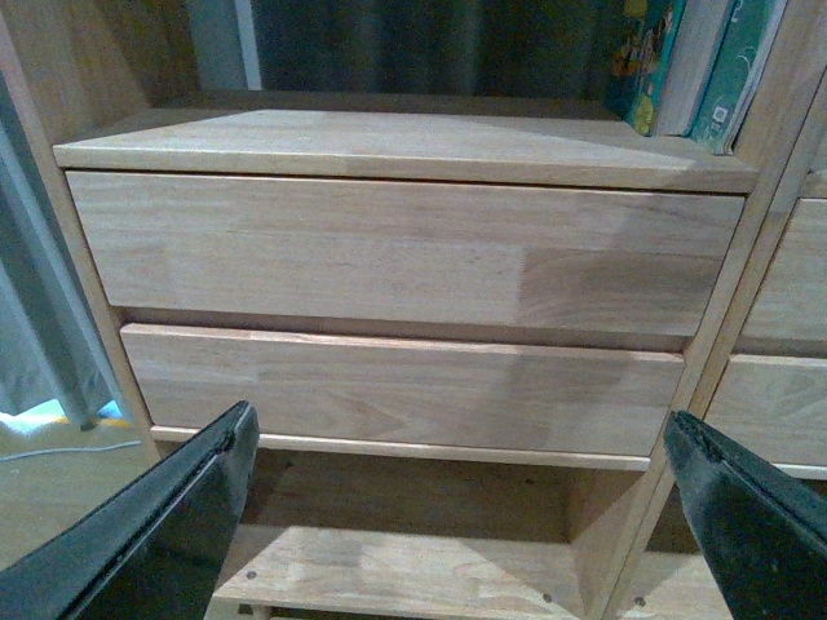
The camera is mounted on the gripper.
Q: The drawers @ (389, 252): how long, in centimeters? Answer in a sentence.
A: At full length, the drawers @ (389, 252) measures close to 54.4 cm.
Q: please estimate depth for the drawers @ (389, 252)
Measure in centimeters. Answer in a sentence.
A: The drawers @ (389, 252) is at a depth of 43.5 cm.
